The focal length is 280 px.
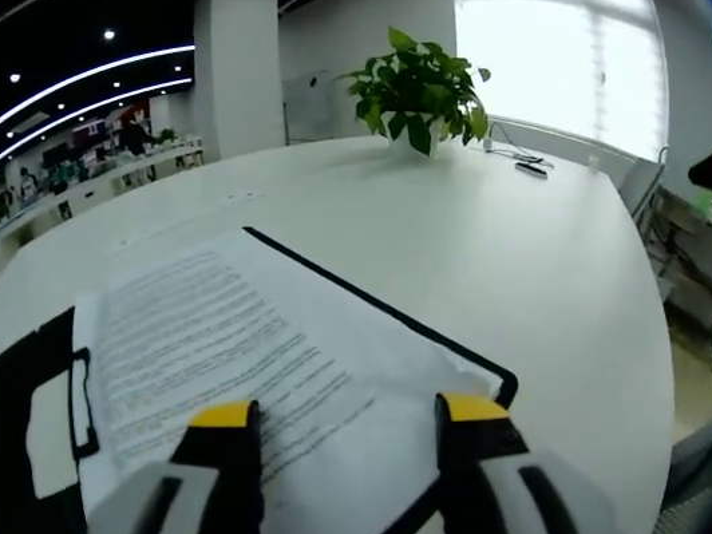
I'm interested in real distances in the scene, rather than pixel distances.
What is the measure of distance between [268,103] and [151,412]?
9.861 ft

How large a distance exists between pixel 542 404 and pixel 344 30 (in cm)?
346.3

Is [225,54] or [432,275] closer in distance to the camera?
[432,275]

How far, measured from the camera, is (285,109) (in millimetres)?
3187

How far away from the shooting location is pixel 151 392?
0.375 ft

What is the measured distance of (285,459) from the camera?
9.3 cm

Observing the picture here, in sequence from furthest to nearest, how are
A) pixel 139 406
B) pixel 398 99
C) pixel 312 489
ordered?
pixel 398 99, pixel 139 406, pixel 312 489

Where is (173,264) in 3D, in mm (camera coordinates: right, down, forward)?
(-179, -3, 235)

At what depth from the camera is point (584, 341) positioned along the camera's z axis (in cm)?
15.0

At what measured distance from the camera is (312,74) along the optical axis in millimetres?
2699

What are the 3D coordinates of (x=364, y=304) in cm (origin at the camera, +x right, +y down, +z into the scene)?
(0.6, 2.5, 18.4)

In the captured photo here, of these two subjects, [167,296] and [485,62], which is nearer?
[167,296]

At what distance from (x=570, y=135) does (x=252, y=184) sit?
2157 mm

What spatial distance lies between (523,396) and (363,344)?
0.10 m

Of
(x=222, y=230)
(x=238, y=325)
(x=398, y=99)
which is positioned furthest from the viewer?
(x=398, y=99)

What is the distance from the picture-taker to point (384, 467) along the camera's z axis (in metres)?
0.09

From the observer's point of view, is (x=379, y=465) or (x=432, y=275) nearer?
(x=379, y=465)

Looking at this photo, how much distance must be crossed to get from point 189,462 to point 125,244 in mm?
400

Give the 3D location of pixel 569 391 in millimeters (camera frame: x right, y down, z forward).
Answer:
(128, 73, 120)

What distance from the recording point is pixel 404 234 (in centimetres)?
29.6

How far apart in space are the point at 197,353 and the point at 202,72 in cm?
306.7

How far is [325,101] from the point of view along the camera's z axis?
2780 mm

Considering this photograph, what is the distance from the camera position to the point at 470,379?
0.13 meters
